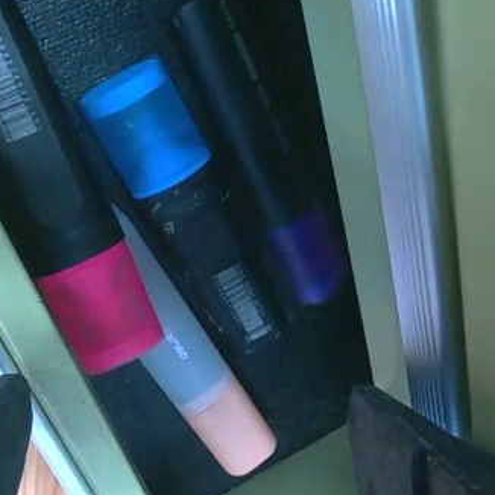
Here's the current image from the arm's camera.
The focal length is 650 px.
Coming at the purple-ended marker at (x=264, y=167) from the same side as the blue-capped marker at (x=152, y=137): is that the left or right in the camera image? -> left
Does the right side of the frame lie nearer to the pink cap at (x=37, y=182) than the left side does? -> no
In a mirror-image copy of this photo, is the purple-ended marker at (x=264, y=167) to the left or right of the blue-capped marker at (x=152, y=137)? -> left
